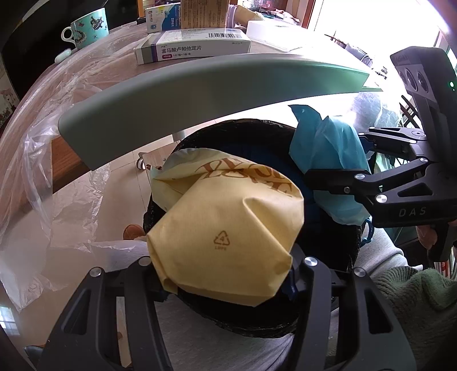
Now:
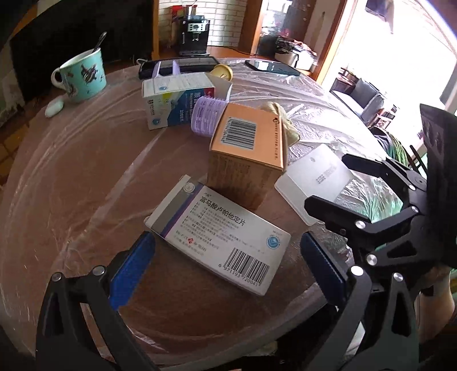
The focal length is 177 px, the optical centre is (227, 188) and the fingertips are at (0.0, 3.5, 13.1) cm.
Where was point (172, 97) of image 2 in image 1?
[165, 9]
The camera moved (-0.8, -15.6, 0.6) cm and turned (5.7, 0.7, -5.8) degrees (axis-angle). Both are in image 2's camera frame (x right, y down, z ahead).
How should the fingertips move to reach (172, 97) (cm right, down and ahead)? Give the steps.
In image 1: (165, 9)
Lens distortion: too large to triangulate
Depth by eye ≈ 15.9 cm
Right of the camera ≈ -5.6 cm
Down from the camera ≈ -9.3 cm
Offset = (right, down, depth) - fingertips = (-5.6, -9.3, 15.9) - (0.0, 3.5, 13.1) = (-5.6, -12.8, 2.8) cm
Between the fingers? no
